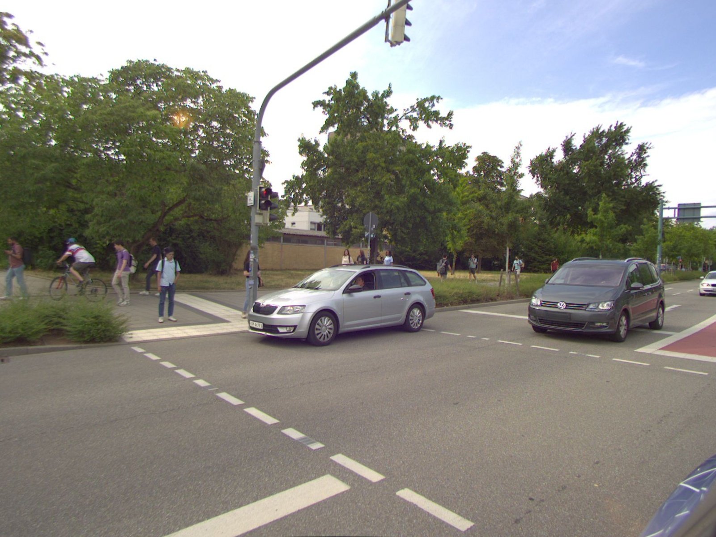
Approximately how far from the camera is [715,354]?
788 cm

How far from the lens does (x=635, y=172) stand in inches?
2243

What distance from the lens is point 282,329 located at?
7.94 meters

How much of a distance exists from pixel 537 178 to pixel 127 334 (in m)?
60.7

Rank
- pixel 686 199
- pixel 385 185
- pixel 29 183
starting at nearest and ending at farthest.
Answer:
1. pixel 29 183
2. pixel 385 185
3. pixel 686 199

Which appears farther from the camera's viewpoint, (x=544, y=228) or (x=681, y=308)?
(x=544, y=228)

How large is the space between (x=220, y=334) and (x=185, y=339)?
854 mm

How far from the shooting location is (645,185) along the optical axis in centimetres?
5439

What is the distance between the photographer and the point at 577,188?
56735 millimetres

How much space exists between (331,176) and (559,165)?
1730 inches

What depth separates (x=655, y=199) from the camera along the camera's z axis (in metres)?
55.0

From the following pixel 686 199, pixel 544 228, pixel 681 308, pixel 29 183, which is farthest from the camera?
pixel 544 228

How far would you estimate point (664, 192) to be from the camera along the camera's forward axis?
5439 cm

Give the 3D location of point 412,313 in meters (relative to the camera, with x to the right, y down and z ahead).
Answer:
(1.20, 0.96, 9.91)

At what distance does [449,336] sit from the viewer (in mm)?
9217

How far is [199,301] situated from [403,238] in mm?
15772

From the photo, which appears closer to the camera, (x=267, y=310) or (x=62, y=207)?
(x=267, y=310)

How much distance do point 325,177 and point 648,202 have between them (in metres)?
45.7

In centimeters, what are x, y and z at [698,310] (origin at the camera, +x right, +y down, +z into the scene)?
(1158, 137, 1574)

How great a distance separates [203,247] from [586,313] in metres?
19.4

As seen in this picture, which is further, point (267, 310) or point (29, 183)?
point (29, 183)

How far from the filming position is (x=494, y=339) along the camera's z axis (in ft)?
29.2

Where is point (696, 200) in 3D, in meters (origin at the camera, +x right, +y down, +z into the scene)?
(32.12, -6.25, 43.76)
